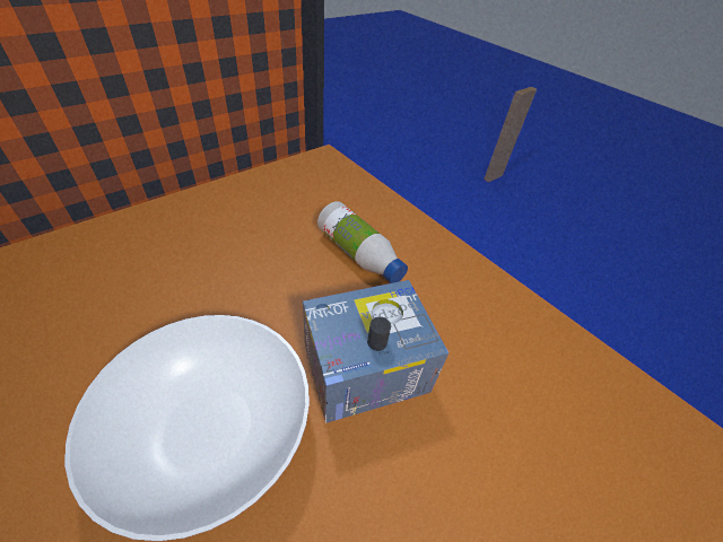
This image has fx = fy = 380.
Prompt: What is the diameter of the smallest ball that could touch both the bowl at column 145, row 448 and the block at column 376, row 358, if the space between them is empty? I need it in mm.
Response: 11

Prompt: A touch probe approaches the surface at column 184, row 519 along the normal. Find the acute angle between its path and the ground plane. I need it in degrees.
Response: 38

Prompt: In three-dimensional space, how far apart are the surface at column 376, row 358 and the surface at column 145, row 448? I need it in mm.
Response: 213

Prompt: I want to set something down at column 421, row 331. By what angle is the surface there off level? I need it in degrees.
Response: 0

